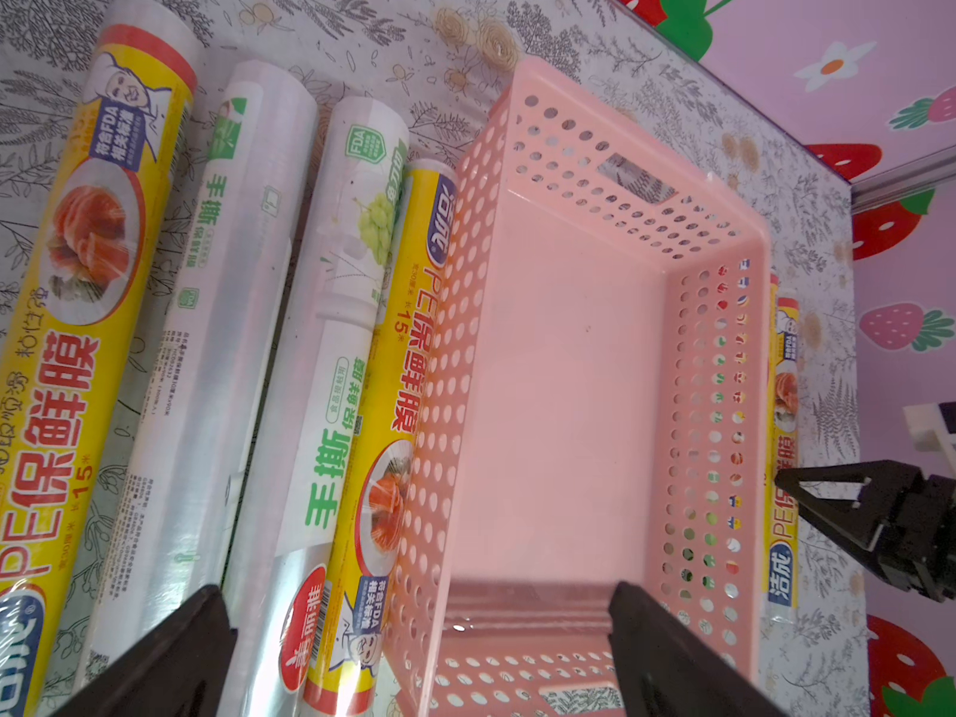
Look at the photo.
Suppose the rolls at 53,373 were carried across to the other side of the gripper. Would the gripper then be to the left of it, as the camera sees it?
yes
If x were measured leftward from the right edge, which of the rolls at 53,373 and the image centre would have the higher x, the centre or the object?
the object
